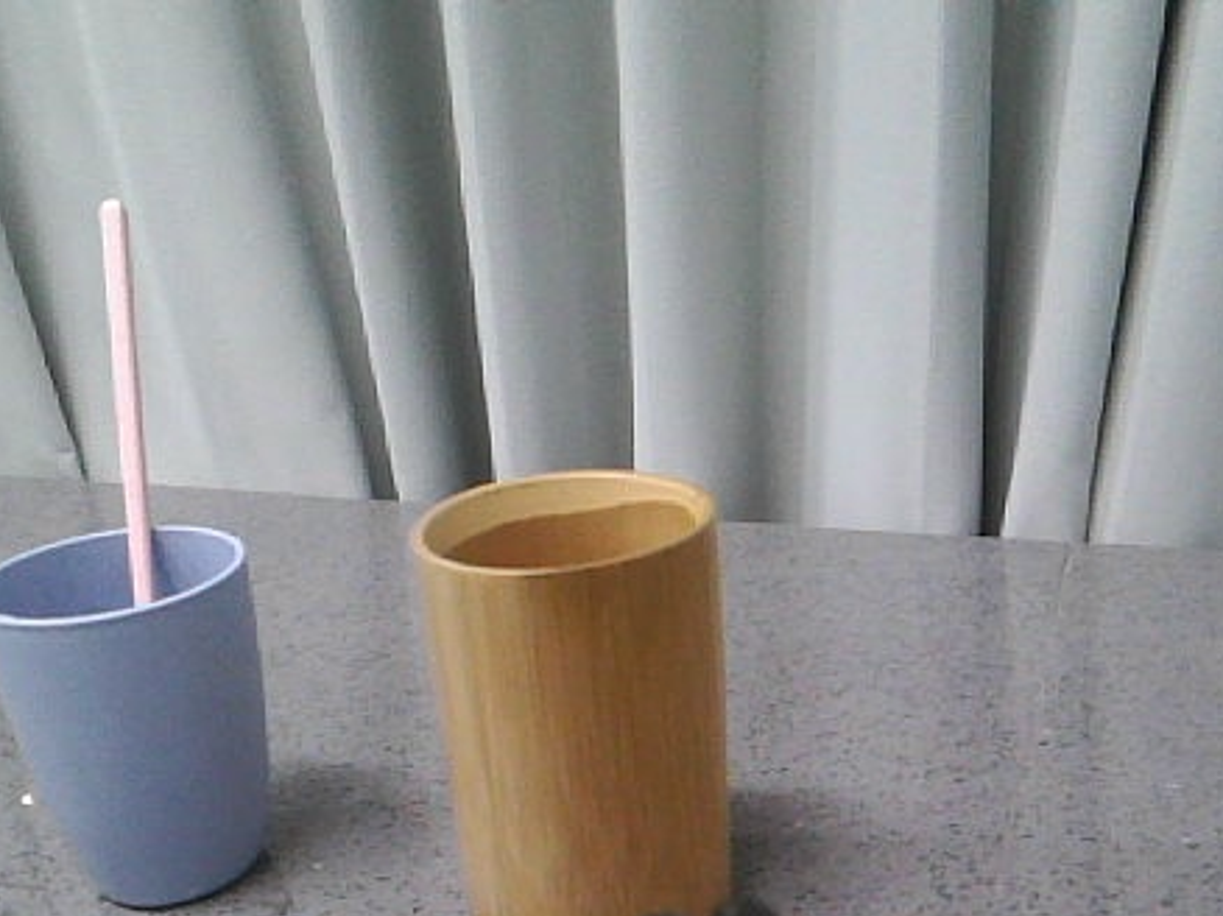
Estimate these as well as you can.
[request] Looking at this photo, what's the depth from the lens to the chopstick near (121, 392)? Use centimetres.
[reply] Approx. 44.1 cm
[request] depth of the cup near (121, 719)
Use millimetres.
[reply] Approx. 392 mm
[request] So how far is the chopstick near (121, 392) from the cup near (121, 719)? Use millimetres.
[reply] Approx. 114 mm
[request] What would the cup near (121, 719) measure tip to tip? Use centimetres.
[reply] Approx. 12.0 cm
